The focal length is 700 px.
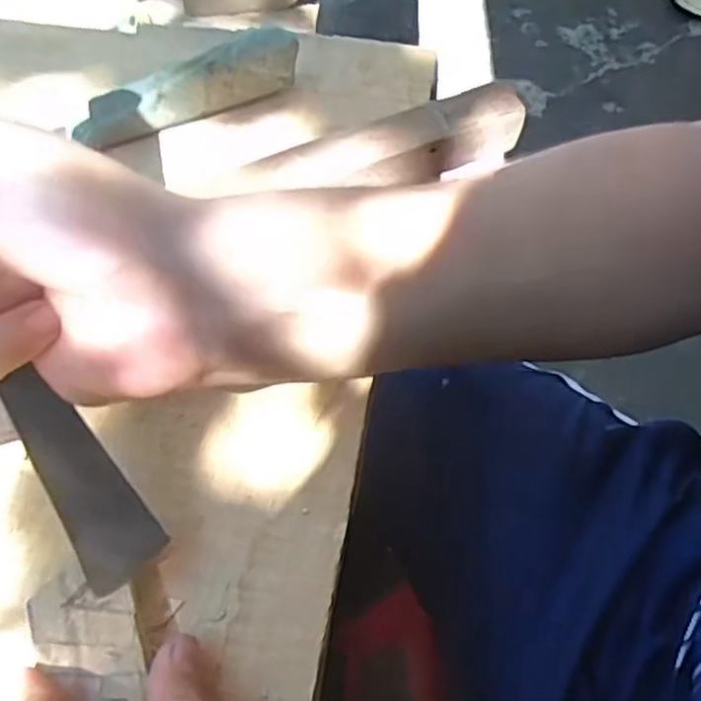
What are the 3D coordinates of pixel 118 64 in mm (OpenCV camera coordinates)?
(-122, -151, 369)

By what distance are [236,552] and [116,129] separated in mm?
209

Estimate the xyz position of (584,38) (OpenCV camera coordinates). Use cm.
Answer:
(55.2, -73.6, 165.2)

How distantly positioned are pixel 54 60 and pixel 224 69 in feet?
0.340

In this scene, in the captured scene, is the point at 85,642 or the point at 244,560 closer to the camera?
the point at 85,642

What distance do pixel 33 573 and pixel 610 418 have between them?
0.372 m

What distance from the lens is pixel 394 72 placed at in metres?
0.373

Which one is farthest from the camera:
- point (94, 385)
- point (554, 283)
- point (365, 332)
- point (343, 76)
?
point (343, 76)

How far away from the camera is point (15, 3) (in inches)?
23.98

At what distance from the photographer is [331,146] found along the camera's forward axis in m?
0.313

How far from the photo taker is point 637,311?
0.278 meters

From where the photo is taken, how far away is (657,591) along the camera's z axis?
42.0cm

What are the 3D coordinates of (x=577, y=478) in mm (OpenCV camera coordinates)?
(147, 83, 452)

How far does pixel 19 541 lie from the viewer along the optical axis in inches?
9.43

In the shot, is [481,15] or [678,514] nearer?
[678,514]

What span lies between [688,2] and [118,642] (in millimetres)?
2003

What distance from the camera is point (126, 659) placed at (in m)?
0.207

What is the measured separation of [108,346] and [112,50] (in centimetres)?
24.8

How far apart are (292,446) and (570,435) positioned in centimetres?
25.6

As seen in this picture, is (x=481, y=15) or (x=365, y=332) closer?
(x=365, y=332)

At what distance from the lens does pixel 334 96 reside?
36.5 cm

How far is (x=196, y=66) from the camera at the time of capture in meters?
0.332

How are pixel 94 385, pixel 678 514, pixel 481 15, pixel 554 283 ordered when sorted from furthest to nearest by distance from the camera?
1. pixel 481 15
2. pixel 678 514
3. pixel 554 283
4. pixel 94 385
